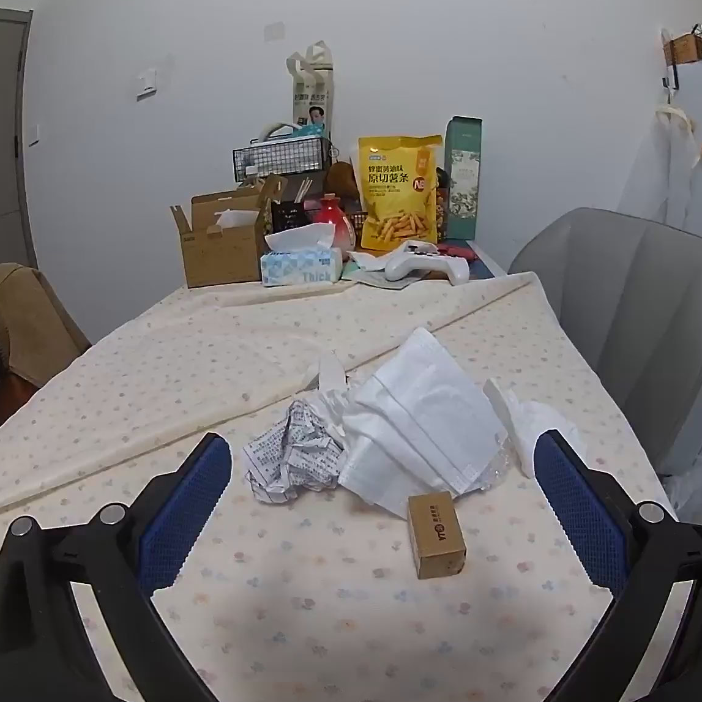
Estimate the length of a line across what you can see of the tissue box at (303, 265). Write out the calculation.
Real size ≈ 15.0 cm
Edges: (260, 268), (342, 264)
Size in pixels = √((342 - 260)² + (268 - 264)²) = 82 px
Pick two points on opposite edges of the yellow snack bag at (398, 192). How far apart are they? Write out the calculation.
Real size ≈ 18.2 cm
Edges: (361, 194), (435, 192)
Size in pixels = √((435 - 361)² + (194 - 192)²) = 74 px
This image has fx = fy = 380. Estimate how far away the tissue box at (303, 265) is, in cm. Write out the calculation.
Depth = focal length × real size / size in pixels = 380 × 15.0 / 82 = 69.5 cm
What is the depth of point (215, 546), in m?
0.204
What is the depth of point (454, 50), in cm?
87.6
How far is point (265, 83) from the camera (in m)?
0.932
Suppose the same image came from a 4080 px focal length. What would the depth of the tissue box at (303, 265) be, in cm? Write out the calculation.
Depth = focal length × real size / size in pixels = 4080 × 15.0 / 82 = 746.3 cm
